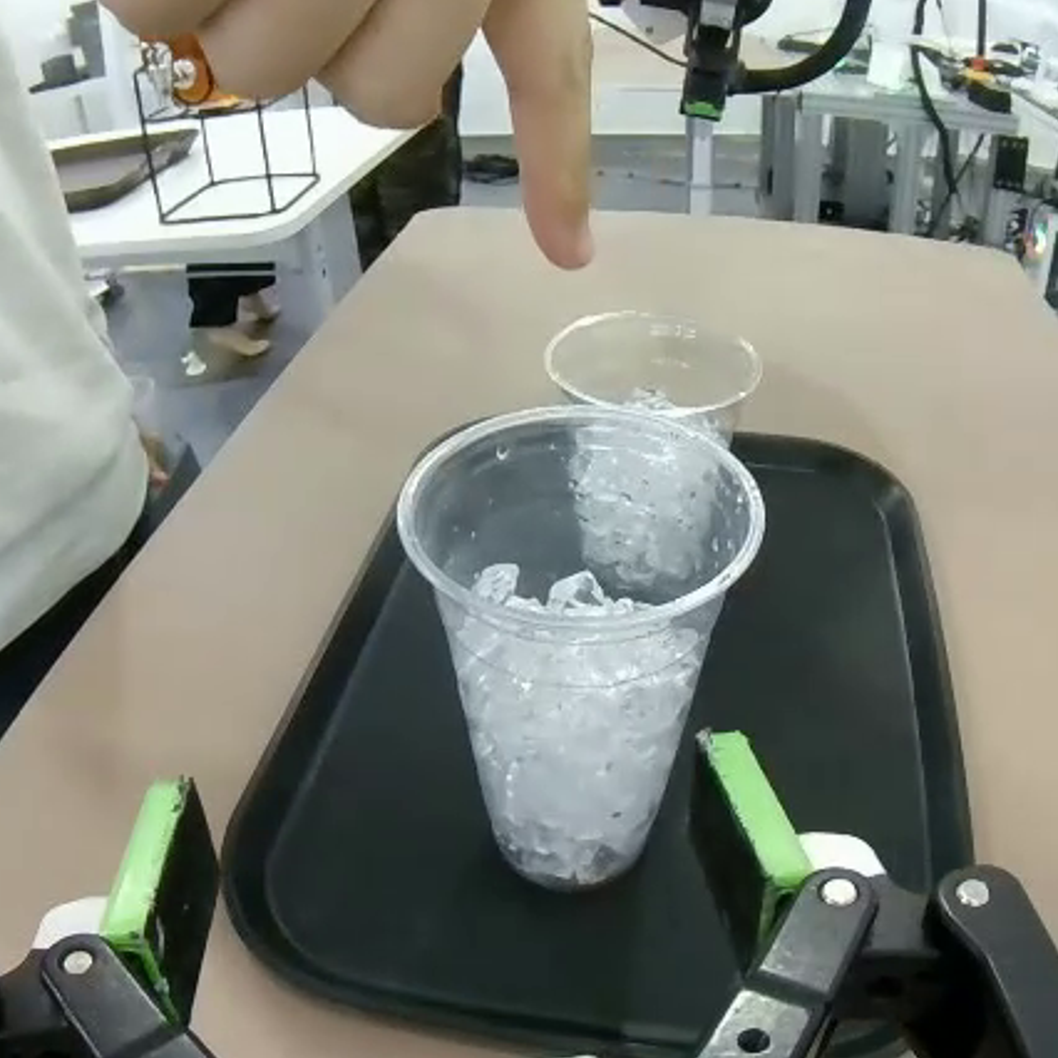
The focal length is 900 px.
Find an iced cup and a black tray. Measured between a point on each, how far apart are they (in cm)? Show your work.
Iced cup: at (577, 632), depth ~ 19.7 cm
Black tray: at (368, 882), depth ~ 29.9 cm
Difference in the image plane ~ 12.2 cm
Depth difference = 29.9 - 19.7 = 10.2 cm
Total distance = sqrt(difference in the image plane**2 + depth difference**2) = sqrt(12.2**2 + 10.2**2) = 15.9 cm
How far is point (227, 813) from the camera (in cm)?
33.0
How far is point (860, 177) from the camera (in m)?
2.357
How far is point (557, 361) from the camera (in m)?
0.372
